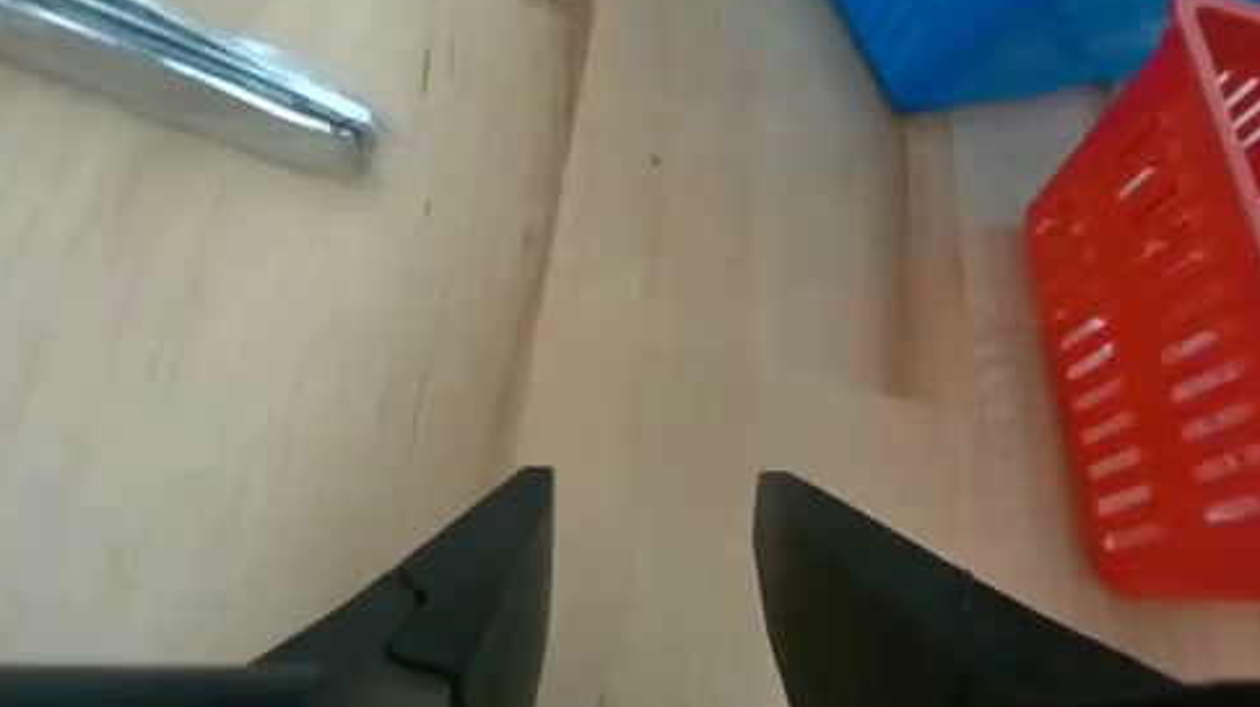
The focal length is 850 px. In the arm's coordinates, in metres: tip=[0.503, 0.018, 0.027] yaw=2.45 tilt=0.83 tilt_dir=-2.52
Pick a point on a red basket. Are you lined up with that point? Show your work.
Red basket: pixel (1232, 211)
Where the gripper would land if it went straight down: (589, 561)
Error right in the picture ≈ 0.092 m
Error up in the picture ≈ 0.050 m
Picture right, in the arm's axes = (cos(yaw), sin(yaw)) = (cos(2.45), sin(2.45)) = (-0.770, 0.638)
Picture up, in the arm's axes = (-sin(yaw), cos(yaw)) = (-0.638, -0.770)
Move = error right · picture right + error up · picture up = 0.092 · (-0.770, 0.638) + 0.050 · (-0.638, -0.770) = (-0.103, 0.020) m
Goal = tip + move = (0.503, 0.018) + (-0.103, 0.020) = (0.400, 0.038) m
Length of the move = √((-0.103)² + 0.020²) = 0.105 m
Lined up (within 0.02 m)? 0.105 ≥ 0.02, so no
